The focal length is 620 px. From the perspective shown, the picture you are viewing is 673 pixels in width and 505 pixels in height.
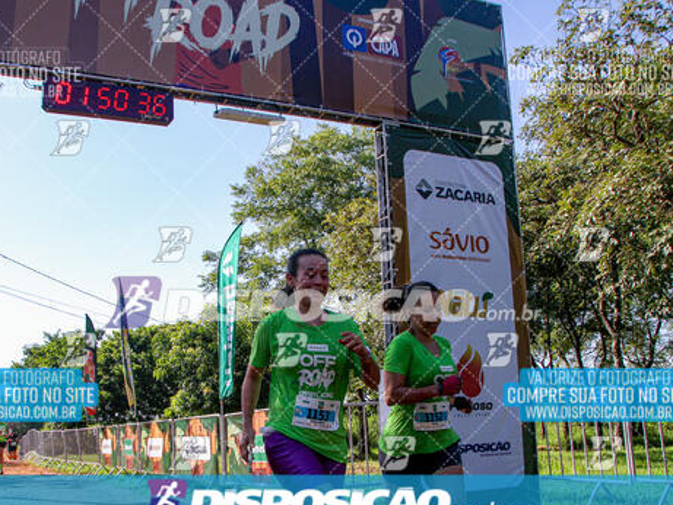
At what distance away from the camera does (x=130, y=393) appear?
1524 centimetres

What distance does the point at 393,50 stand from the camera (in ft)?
24.1

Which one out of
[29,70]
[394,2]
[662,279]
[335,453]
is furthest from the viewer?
[662,279]

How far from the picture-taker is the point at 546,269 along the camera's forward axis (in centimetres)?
1800

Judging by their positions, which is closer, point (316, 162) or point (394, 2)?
point (394, 2)

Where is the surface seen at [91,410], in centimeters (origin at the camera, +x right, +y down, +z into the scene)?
(-700, 452, 1714)

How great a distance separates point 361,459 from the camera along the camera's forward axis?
956cm

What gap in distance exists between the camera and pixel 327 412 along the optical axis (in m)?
3.32

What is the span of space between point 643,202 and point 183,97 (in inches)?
324

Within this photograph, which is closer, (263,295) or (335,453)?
(335,453)

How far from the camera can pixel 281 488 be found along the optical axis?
340 centimetres

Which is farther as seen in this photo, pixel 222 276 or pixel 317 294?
pixel 222 276

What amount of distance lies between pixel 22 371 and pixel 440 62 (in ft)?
52.3

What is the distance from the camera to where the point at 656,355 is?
27088 millimetres

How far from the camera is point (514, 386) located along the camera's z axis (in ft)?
23.0

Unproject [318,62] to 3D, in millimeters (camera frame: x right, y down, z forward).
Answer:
(-199, -2109, 6884)

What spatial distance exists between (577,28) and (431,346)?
11.2 meters

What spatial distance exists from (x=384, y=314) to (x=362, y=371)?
8.72 feet

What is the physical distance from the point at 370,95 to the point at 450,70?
1284 millimetres

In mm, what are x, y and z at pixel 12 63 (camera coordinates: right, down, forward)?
(-2994, -1747, 5577)

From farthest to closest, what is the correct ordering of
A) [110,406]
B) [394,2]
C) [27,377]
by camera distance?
[110,406] > [27,377] > [394,2]

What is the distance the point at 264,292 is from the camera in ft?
90.7

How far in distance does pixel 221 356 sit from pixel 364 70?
160 inches
